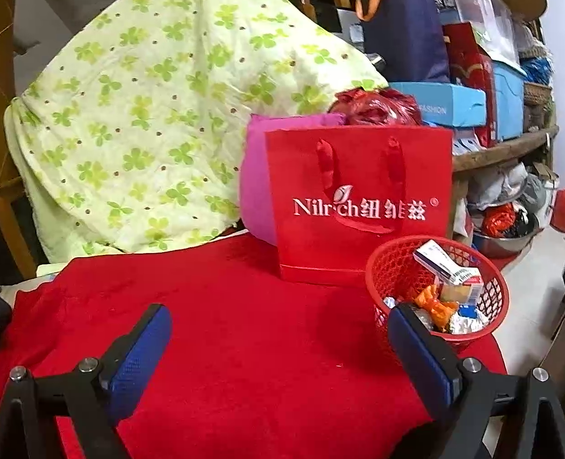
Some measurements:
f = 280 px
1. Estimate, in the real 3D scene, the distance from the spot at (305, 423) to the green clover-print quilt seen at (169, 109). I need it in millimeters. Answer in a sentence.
The spot at (305, 423) and the green clover-print quilt seen at (169, 109) are 1120 millimeters apart.
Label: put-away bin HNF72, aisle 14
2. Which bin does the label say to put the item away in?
The item should go in bin HNF72.
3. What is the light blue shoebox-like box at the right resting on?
The light blue box is on a wooden shelf.
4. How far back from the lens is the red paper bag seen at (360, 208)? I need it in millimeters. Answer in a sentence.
The camera's distance to the red paper bag seen at (360, 208) comes out to 514 millimeters.
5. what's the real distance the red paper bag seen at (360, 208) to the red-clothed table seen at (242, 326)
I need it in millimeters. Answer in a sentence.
The distance of the red paper bag seen at (360, 208) from the red-clothed table seen at (242, 326) is about 323 millimeters.
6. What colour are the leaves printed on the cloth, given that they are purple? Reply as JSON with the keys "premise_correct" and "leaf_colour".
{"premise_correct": false, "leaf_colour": "green"}
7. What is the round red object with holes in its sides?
A plastic basket
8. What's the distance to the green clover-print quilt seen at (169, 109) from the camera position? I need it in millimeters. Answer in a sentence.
The distance between the lens and the green clover-print quilt seen at (169, 109) is 987 millimeters.
